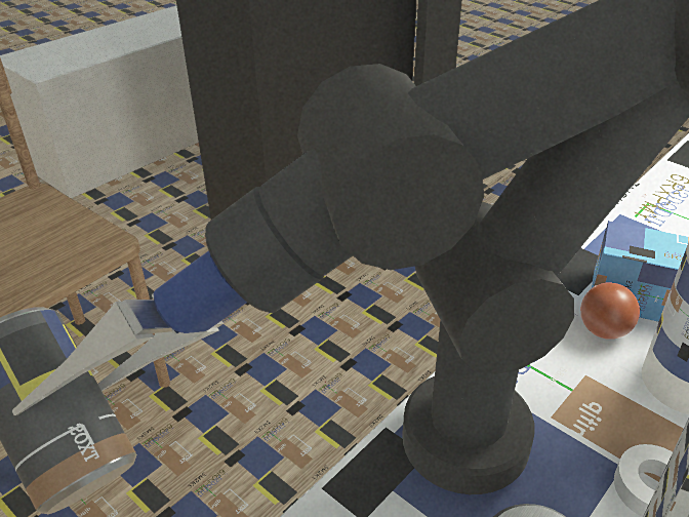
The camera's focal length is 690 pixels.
the can at pixel (56, 427) camera distance - 43.8 cm.
distance the ball at pixel (609, 311) to pixel (202, 246) - 179.3 cm.
depth of the ball at pixel (609, 311) - 68.9 cm.
